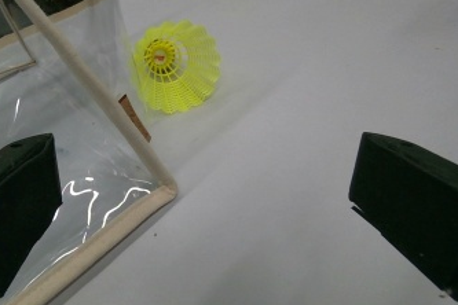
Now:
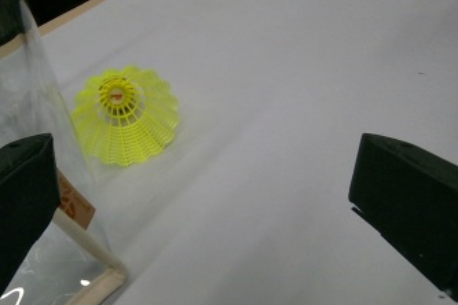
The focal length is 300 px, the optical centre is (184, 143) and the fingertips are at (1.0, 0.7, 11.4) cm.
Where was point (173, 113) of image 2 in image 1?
[215, 69]
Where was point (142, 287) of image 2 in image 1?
[186, 208]
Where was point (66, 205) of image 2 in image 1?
[133, 118]
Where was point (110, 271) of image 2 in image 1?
[163, 187]
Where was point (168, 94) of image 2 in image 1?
[212, 51]
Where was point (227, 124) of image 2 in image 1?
[260, 83]
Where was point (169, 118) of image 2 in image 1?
[210, 74]
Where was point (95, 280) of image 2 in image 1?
[152, 192]
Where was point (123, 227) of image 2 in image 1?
[169, 159]
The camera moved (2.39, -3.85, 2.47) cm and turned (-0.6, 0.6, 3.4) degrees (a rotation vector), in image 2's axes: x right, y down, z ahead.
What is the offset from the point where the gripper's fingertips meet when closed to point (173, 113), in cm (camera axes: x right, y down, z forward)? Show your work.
Match in image 1: (215, 69)
Lens distortion: small
Corrected for the turn = (215, 69) rotated by (0.6, -0.6, -3.4) degrees = (207, 64)
Parallax in y = 64 - 113 = -49 px
Pixels from centre = 64 - 143 = -79 px
Depth = (focal length × move down - pixels from centre × move ahead) / parallax = (300 × (-3.85) - (-79) × 2.47) / (-49) = (-1155 - (-195.13)) / (-49) = -959.87 / (-49) = 19.6 cm
Right of the camera = (x - centre x) × depth / focal length = (173 - 184) × 19.6 / 300 = -0.7 cm
Down from the camera = (y - centre y) × depth / focal length = (113 - 143) × 19.6 / 300 = -2.0 cm
From the fingertips = (right, down, depth) - fingertips = (-0.7, -2.0, 19.6) - (1.0, 0.7, 11.4) = (-1.7, -2.7, 8.2) cm
Would closing now pinch that exact spot? no
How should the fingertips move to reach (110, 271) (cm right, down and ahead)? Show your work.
Match in image 1: (163, 187)
Lens distortion: small
Corrected for the turn = (163, 187) rotated by (0.6, -0.6, -3.4) degrees = (162, 185)
Parallax in y = 185 - 271 = -86 px
Pixels from centre = 185 - 143 = 42 px
Depth = (focal length × move down - pixels from centre × move ahead) / parallax = (300 × (-3.85) - 42 × 2.47) / (-86) = (-1155 - 103.74) / (-86) = -1258.74 / (-86) = 14.6 cm
Right of the camera = (x - centre x) × depth / focal length = (110 - 184) × 14.6 / 300 = -3.6 cm
Down from the camera = (y - centre y) × depth / focal length = (271 - 143) × 14.6 / 300 = 6.2 cm
From the fingertips = (right, down, depth) - fingertips = (-3.6, 6.2, 14.6) - (1.0, 0.7, 11.4) = (-4.6, 5.5, 3.2) cm
Would closing now pinch that exact spot? no
